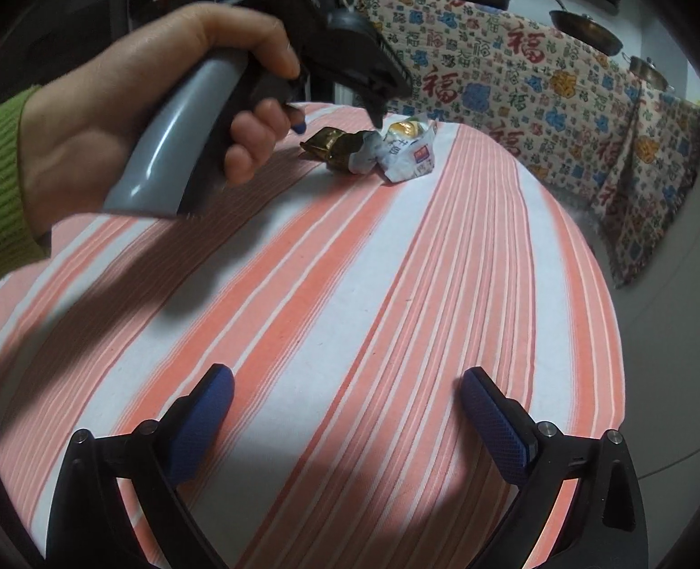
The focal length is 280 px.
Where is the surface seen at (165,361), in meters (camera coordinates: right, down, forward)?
(-0.086, 0.036, 0.105)

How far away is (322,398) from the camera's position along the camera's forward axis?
0.101 meters

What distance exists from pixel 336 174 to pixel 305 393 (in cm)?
18.1

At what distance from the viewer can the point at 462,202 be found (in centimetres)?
19.6

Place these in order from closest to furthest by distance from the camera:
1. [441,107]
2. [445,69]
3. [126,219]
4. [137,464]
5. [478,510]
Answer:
[137,464] < [478,510] < [126,219] < [445,69] < [441,107]

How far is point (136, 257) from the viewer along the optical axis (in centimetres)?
15.1

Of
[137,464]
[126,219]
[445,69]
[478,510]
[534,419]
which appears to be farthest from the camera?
[445,69]

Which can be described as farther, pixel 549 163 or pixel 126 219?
pixel 549 163

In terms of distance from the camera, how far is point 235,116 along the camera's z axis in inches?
3.51

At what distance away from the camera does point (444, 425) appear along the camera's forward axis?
0.304 ft

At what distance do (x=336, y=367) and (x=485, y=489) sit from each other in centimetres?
8.0

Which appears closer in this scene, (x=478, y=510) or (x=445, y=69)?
(x=478, y=510)

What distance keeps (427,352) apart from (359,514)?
0.239 ft

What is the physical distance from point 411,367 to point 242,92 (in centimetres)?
13.6

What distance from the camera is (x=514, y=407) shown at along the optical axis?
0.238 ft

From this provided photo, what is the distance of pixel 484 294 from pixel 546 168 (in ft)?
2.890

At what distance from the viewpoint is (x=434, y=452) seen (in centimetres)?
8.6

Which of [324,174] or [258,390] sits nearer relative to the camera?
[258,390]

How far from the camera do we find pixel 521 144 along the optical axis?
2.209 feet

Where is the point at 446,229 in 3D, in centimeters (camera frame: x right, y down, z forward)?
(6.4, -3.6, 17.3)

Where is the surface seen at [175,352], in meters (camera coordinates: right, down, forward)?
(-0.082, 0.031, 0.109)

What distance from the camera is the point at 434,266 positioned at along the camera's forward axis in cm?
15.1

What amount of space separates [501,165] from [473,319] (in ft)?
0.728
